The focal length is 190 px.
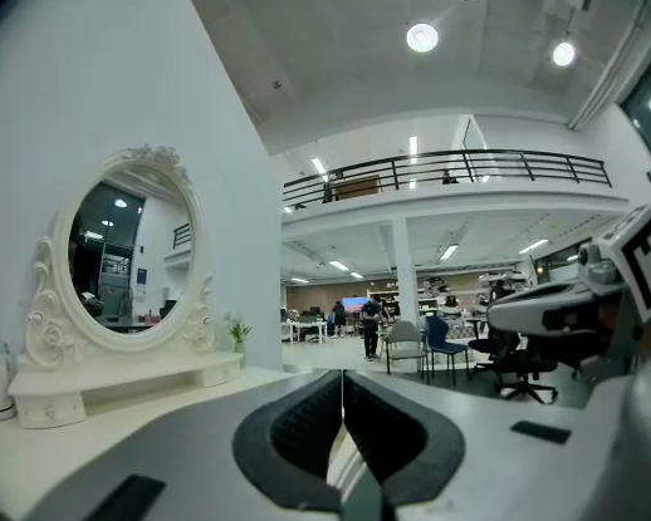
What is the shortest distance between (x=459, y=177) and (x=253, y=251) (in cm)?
340.4

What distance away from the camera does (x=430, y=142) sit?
4.053m

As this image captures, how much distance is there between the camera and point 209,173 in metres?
0.781

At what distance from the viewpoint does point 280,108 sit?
13.151ft

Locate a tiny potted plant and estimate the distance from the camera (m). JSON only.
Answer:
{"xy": [238, 332], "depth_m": 0.754}

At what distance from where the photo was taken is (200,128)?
28.22 inches

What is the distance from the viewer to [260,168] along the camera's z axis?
121.2 centimetres

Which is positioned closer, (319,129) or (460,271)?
(319,129)

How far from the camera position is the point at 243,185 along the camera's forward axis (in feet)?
3.354

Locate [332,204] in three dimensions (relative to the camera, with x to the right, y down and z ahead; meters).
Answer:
(0.115, -0.999, 3.269)

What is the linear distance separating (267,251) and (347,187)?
2.831 metres

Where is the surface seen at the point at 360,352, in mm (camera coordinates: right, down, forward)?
(806, 2184, 4116)

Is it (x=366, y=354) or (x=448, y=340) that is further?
(x=366, y=354)

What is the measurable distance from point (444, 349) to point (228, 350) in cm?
235.2

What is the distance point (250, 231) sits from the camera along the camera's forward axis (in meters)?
1.065

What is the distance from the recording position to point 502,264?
165.22 inches

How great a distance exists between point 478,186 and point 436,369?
2908mm

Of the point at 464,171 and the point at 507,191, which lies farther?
the point at 464,171
